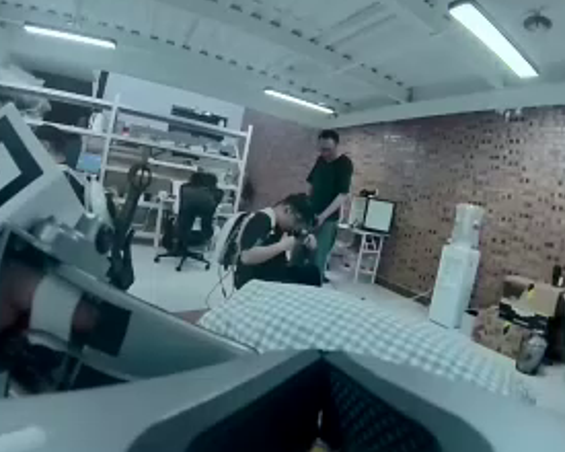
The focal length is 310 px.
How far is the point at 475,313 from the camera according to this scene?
281.2 centimetres

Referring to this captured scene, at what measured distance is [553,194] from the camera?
230.5cm

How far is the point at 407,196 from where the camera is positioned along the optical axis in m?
3.847

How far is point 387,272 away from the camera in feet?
12.778

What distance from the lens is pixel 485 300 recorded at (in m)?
2.733

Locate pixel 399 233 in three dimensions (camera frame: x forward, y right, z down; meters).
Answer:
(3.846, 1.495, 0.110)

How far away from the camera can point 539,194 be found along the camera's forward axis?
2425mm

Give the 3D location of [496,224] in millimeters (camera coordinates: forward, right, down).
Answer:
(2776, 2180, 28)

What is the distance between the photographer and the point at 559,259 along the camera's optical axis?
2186 mm

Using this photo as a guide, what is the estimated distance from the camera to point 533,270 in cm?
238.5

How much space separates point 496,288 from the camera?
2.664 metres

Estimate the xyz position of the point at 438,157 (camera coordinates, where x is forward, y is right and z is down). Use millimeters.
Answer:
(3533, 1937, -845)
